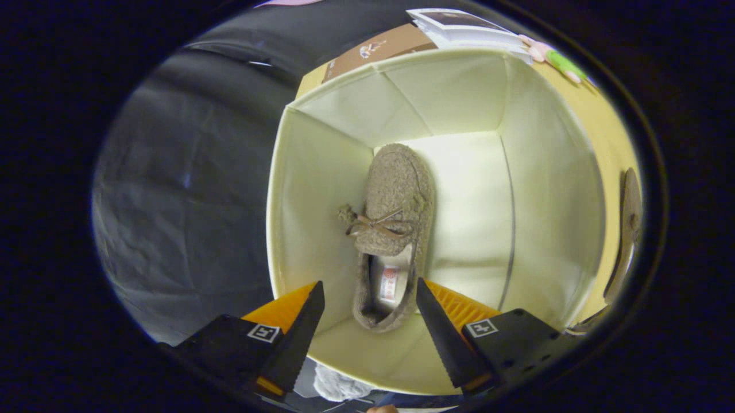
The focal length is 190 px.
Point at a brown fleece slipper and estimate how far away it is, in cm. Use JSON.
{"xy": [391, 231], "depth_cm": 17.1}
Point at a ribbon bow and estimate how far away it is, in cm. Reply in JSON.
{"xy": [363, 224], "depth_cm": 18.5}
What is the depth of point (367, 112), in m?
0.16
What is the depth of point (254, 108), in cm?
43.9
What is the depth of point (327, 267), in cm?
18.3
